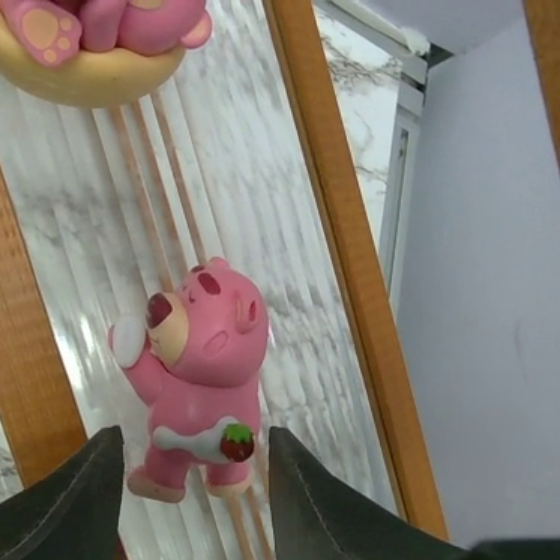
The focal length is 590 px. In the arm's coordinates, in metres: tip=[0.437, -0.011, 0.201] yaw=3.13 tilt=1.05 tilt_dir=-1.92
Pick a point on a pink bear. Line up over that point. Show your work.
Pink bear: at (192, 377)
Going straight down, the gripper lands at: (194, 441)
Error right in the picture: about 0.000 m
Error up in the picture: about 0.016 m
Picture right, in the arm's axes = (cos(yaw), sin(yaw)) = (cos(3.13), sin(3.13)) = (-1.000, 0.012)
Picture up, in the arm's axes = (-sin(yaw), cos(yaw)) = (-0.012, -1.000)
Move = error right * picture right + error up * picture up = 0.000 * (-1.000, 0.012) + 0.016 * (-0.012, -1.000) = (0.000, -0.016) m
Goal = tip + move = (0.437, -0.011) + (0.000, -0.016) = (0.437, -0.027) m
Distance to move = sqrt(0.000^2 + (-0.016)^2) = 0.016 m
Already lined up (within 0.02 m)? 0.016 < 0.02, so yes
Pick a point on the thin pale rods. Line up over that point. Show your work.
Thin pale rods: at (179, 176)
Going straight down, the gripper lands at: (194, 441)
Error right in the picture: about 0.080 m, after correcting for the viewing angle (in raw pixels, the point is left of the landing spot)
Error up in the picture: about 0.149 m
Picture right, in the arm's axes = (cos(yaw), sin(yaw)) = (cos(3.13), sin(3.13)) = (-1.000, 0.012)
Picture up, in the arm's axes = (-sin(yaw), cos(yaw)) = (-0.012, -1.000)
Move = error right * picture right + error up * picture up = 0.080 * (-1.000, 0.012) + 0.149 * (-0.012, -1.000) = (-0.082, -0.148) m
Goal = tip + move = (0.437, -0.011) + (-0.082, -0.148) = (0.355, -0.159) m
Distance to move = sqrt((-0.082)^2 + (-0.148)^2) = 0.169 m
Already lined up (within 0.02 m)? 0.169 >= 0.02, so no
